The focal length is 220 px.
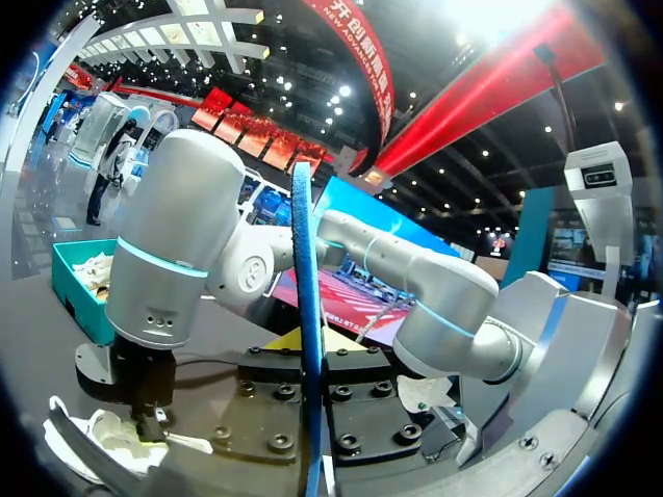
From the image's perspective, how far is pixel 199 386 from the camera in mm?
411

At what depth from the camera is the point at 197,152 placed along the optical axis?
0.435 ft

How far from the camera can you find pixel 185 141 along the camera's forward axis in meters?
0.129

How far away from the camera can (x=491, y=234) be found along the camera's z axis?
6.311m

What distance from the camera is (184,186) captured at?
12.9 centimetres

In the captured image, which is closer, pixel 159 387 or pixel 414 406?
pixel 159 387

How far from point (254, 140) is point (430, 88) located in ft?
17.366

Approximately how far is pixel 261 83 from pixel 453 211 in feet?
25.350

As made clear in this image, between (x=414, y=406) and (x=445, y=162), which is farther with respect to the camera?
(x=445, y=162)

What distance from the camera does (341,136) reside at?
20.725ft

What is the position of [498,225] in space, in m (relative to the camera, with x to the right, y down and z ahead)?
(5.836, -0.809, 6.075)

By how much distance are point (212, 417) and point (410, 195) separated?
8071 mm

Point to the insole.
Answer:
[306, 259]

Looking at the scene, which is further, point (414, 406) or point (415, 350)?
point (414, 406)

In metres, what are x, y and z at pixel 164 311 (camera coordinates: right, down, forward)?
(-0.129, 0.050, 0.131)

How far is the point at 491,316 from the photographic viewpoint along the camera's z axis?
1.351ft

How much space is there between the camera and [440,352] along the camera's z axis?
0.859ft

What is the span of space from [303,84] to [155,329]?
6233 mm
